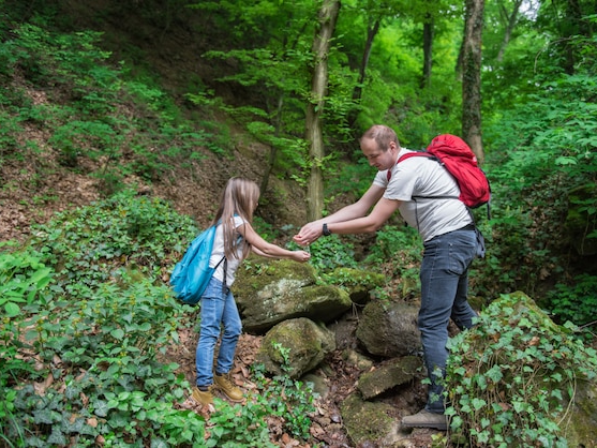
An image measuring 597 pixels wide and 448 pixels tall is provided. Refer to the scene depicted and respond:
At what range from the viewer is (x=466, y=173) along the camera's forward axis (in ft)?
11.5

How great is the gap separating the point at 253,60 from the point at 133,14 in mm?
7405

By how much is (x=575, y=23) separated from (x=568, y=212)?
17.4 ft

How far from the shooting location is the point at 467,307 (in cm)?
390

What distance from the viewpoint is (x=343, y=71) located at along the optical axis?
769 cm

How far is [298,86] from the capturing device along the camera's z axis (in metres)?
7.39

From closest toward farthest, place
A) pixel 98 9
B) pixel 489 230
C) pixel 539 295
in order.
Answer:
1. pixel 539 295
2. pixel 489 230
3. pixel 98 9

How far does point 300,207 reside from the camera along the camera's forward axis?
36.9ft

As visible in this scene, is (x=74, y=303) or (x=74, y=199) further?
(x=74, y=199)

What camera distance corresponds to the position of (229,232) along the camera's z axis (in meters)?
3.56

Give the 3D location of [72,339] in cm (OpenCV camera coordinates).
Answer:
(-170, 87, 306)

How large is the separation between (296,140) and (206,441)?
5.34 meters

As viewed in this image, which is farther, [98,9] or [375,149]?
[98,9]

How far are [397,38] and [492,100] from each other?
36.6ft

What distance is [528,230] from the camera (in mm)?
5967

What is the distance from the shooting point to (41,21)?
9.59 meters

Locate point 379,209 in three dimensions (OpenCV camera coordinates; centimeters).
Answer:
(67, -12, 343)

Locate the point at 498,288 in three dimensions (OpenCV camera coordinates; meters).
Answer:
(2.75, 0.89, 5.74)

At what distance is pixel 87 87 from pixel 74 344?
8259 mm

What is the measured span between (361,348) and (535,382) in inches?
83.5

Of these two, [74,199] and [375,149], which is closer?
[375,149]

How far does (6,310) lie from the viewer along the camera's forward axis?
2232 millimetres

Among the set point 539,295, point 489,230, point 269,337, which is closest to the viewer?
point 269,337
